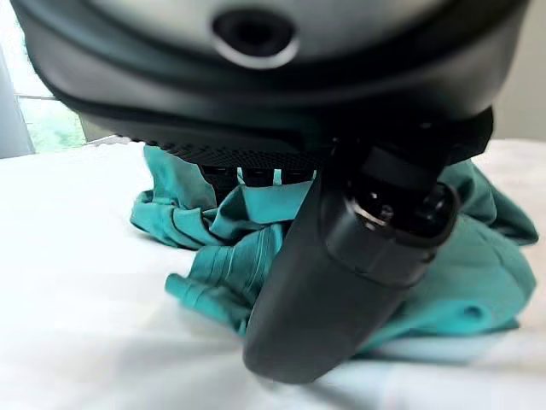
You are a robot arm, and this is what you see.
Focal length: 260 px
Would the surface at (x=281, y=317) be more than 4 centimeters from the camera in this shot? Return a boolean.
True
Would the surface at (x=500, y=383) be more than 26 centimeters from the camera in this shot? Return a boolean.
False
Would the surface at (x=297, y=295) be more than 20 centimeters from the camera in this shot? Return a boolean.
False
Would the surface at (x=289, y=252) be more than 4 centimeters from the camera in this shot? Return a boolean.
True
